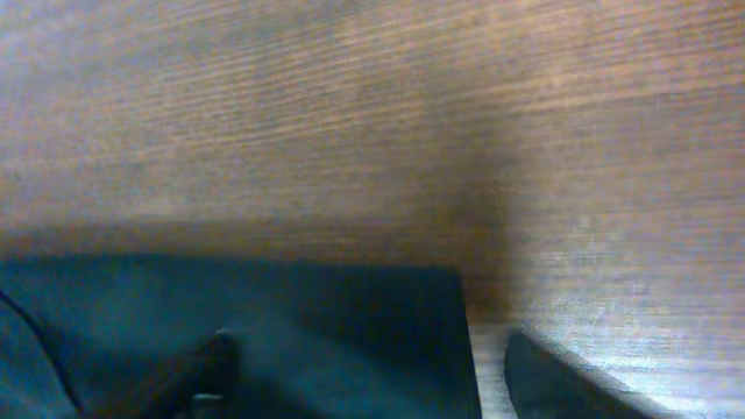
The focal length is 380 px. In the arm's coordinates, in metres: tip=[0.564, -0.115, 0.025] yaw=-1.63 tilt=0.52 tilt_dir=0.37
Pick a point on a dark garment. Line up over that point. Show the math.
Dark garment: at (350, 332)
Spot straight below the gripper: (387, 322)
Gap right in the image ≈ -0.012 m
Gap up in the image ≈ -0.004 m
Image right, in the arm's axes = (cos(yaw), sin(yaw)) = (cos(-1.63), sin(-1.63)) = (-0.059, -0.998)
Image up, in the arm's axes = (-sin(yaw), cos(yaw)) = (0.998, -0.059)
Move = gap right × image right + gap up × image up = -0.012 × (-0.059, -0.998) + (-0.004) × (0.998, -0.059) = (-0.003, 0.012) m
New position = tip + move = (0.564, -0.115) + (-0.003, 0.012) = (0.561, -0.103) m
Distance to move = √((-0.003)² + 0.012²) = 0.012 m
Lined up before the move (within 0.02 m)? 0.012 < 0.02, so yes
